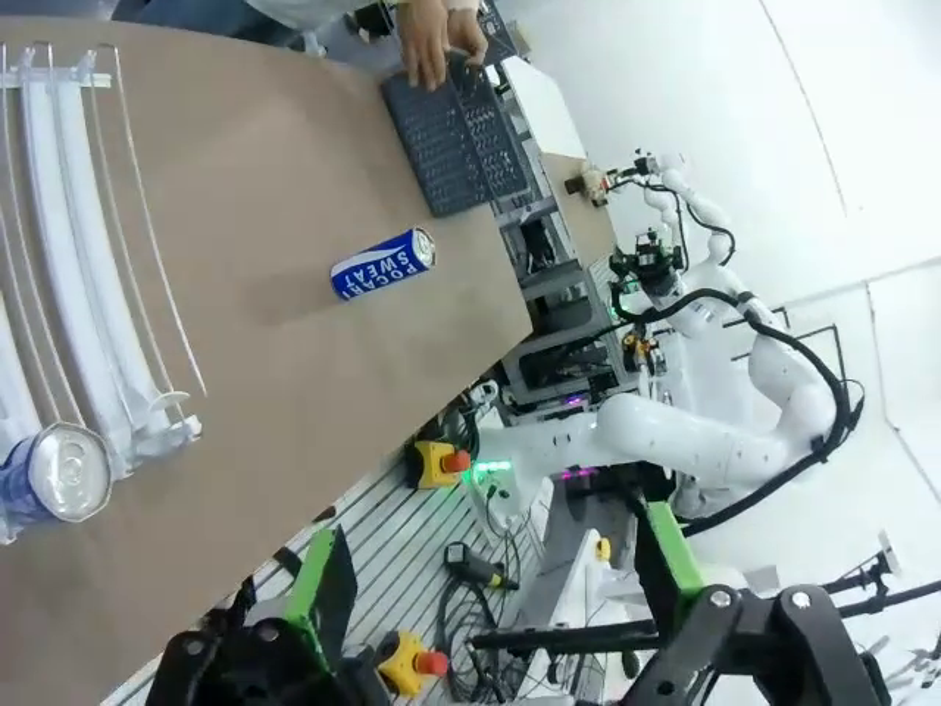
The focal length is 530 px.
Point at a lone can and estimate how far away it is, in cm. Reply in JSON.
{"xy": [383, 265], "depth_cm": 61.5}
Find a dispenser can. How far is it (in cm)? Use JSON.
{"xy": [61, 475], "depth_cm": 21.0}
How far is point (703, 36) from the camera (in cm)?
317.6
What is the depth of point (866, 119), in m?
2.853
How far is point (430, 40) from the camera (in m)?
0.707
